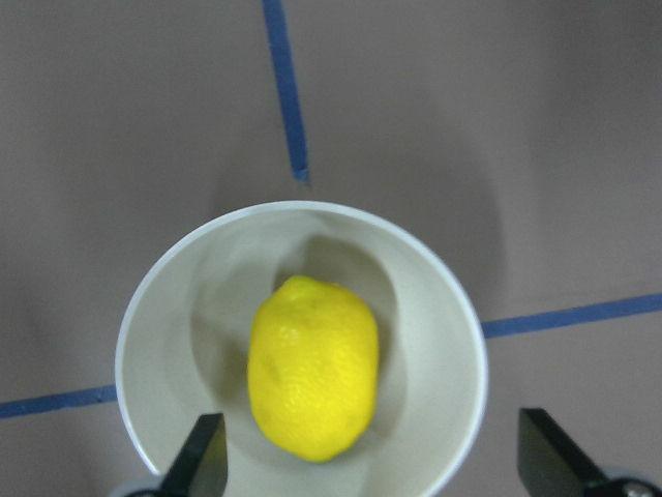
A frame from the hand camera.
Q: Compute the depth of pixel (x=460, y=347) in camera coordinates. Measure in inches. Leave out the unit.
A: 8.1
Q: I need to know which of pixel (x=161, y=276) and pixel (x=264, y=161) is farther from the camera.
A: pixel (x=264, y=161)
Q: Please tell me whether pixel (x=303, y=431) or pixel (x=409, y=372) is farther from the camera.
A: pixel (x=409, y=372)
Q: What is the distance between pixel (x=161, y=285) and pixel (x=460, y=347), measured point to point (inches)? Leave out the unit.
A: 5.0
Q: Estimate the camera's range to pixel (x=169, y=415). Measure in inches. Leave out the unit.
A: 8.6
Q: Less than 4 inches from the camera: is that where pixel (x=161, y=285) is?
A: no
